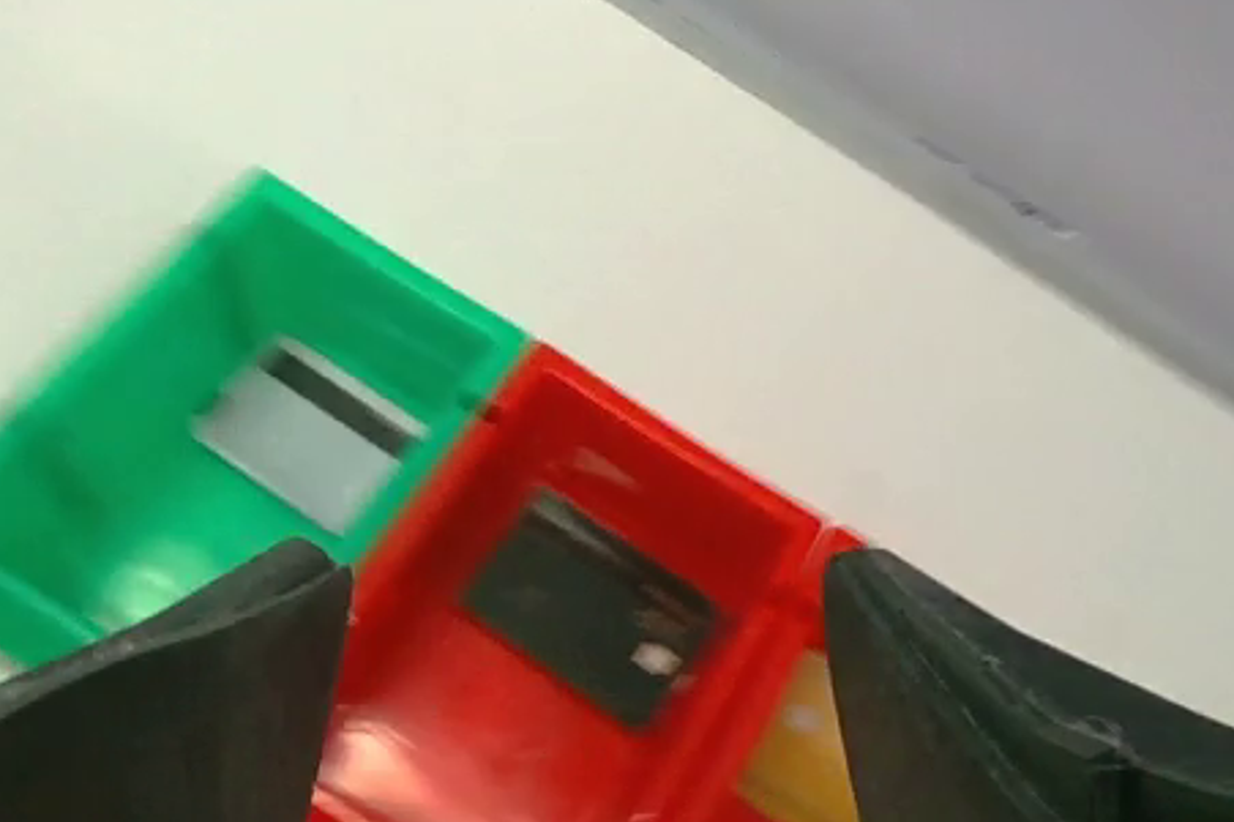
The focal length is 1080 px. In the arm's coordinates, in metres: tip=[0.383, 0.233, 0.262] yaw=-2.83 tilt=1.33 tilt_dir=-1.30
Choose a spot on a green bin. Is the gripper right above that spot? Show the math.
Green bin: at (288, 380)
Where the gripper would land: (465, 799)
Error right in the picture: about -0.080 m
Error up in the picture: about 0.156 m
Picture right, in the arm's axes = (cos(yaw), sin(yaw)) = (cos(-2.83), sin(-2.83)) = (-0.952, -0.307)
Picture up, in the arm's axes = (-sin(yaw), cos(yaw)) = (0.307, -0.952)
Move = error right * picture right + error up * picture up = -0.080 * (-0.952, -0.307) + 0.156 * (0.307, -0.952) = (0.124, -0.124) m
Goal = tip + move = (0.383, 0.233) + (0.124, -0.124) = (0.507, 0.109) m
Distance to move = sqrt(0.124^2 + (-0.124)^2) = 0.175 m
Lined up (within 0.02 m)? 0.175 >= 0.02, so no
